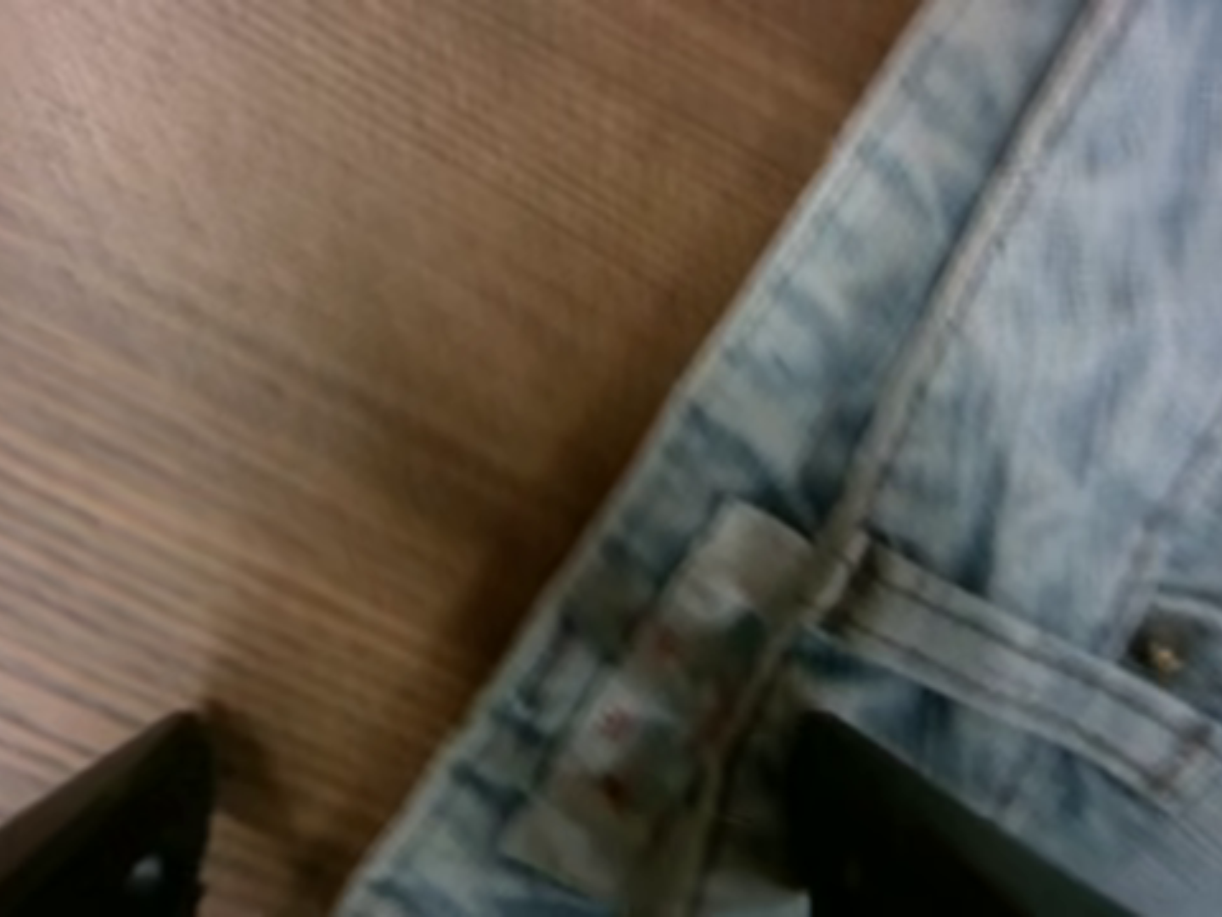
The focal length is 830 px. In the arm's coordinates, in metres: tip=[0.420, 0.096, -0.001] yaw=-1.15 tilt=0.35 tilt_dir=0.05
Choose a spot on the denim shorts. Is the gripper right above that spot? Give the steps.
Denim shorts: pixel (955, 533)
Spot straight below the gripper: (491, 717)
Offset right in the image: about 0.056 m
Offset up in the image: about 0.024 m
Image right, in the arm's axes = (cos(yaw), sin(yaw)) = (cos(-1.15), sin(-1.15)) = (0.408, -0.913)
Image up, in the arm's axes = (-sin(yaw), cos(yaw)) = (0.913, 0.408)
Move = offset right * image right + offset up * image up = 0.056 * (0.408, -0.913) + 0.024 * (0.913, 0.408) = (0.045, -0.041) m
Target = tip + move = (0.420, 0.096) + (0.045, -0.041) = (0.465, 0.055) m
Length of the move = sqrt(0.045^2 + (-0.041)^2) = 0.061 m
Lined up (within 0.02 m)? 0.061 >= 0.02, so no
